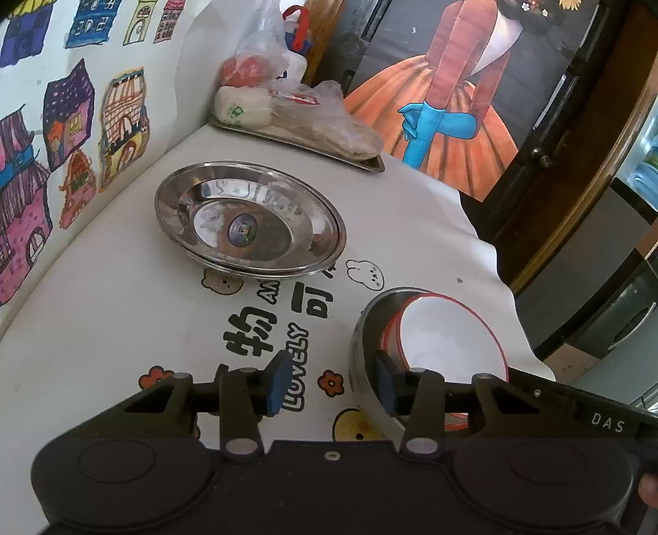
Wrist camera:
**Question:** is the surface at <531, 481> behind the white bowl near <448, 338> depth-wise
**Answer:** No.

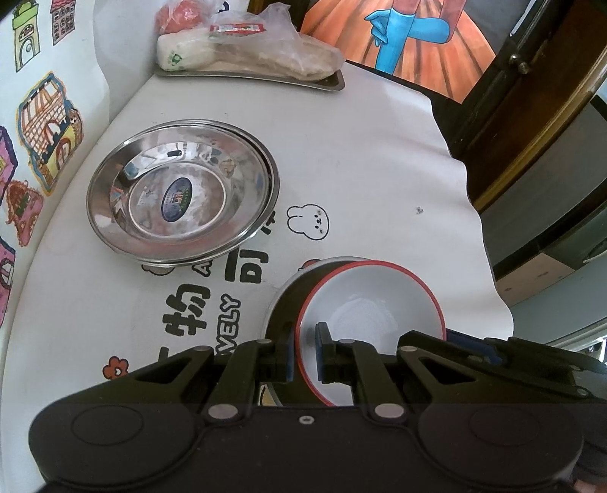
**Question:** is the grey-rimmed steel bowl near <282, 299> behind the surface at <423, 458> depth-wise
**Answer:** Yes.

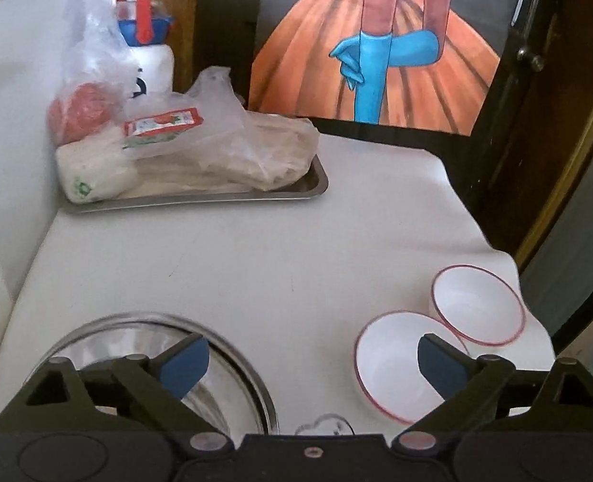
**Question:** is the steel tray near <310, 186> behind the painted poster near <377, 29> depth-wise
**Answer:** No.

